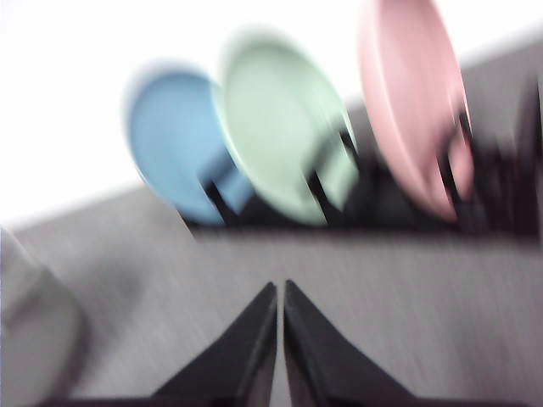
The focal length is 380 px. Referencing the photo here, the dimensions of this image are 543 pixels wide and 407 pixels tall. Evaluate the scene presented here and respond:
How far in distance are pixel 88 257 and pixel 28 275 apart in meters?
0.27

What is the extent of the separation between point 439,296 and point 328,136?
0.23 m

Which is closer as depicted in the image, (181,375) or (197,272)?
(181,375)

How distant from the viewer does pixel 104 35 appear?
693 millimetres

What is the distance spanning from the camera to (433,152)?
0.37 meters

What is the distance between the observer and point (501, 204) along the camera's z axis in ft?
1.09

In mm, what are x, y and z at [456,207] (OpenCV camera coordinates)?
(146, 4, 316)

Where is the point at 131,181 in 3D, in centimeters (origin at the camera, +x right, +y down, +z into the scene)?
(-32.6, -4.6, 85.4)

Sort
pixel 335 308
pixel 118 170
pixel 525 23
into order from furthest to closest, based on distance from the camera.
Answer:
pixel 118 170, pixel 525 23, pixel 335 308

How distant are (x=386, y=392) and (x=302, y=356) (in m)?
0.02

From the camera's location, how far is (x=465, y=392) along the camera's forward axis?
0.23 meters

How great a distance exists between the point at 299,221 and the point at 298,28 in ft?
1.30

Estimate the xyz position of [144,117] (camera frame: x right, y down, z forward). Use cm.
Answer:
(-16.3, -10.3, 46.7)

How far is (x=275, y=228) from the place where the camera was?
0.45 m

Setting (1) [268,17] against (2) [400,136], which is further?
(1) [268,17]

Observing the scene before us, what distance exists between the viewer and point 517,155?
277 millimetres

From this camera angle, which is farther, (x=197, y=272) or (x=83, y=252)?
(x=83, y=252)

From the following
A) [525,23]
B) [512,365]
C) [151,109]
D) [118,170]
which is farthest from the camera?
[118,170]

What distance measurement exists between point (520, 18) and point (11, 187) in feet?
3.54

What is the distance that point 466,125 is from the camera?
37.6 centimetres

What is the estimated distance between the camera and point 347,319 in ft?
1.02

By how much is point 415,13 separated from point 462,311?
0.854 feet

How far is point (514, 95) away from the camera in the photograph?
0.50 m
